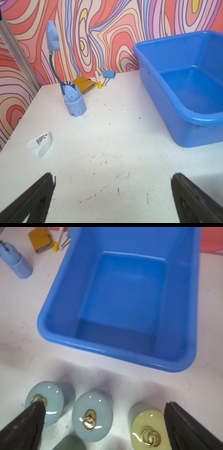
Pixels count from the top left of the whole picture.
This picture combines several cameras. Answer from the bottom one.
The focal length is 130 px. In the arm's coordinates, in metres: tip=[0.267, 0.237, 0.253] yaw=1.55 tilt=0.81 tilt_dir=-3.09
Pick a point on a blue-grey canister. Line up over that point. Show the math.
Blue-grey canister: pixel (54, 396)
Where the gripper would land: (114, 393)
Offset right in the image ≈ -0.116 m
Offset up in the image ≈ -0.002 m
Image right, in the arm's axes = (cos(yaw), sin(yaw)) = (cos(1.55), sin(1.55)) = (0.021, 1.000)
Image up, in the arm's axes = (-sin(yaw), cos(yaw)) = (-1.000, 0.021)
Move = offset right × image right + offset up × image up = -0.116 × (0.021, 1.000) + (-0.002) × (-1.000, 0.021) = (0.000, -0.116) m
Goal = tip + move = (0.267, 0.237) + (0.000, -0.116) = (0.267, 0.121) m
Length of the move = √(0.000² + (-0.116)²) = 0.116 m
Lined up before the move (within 0.02 m)? 0.116 ≥ 0.02, so no
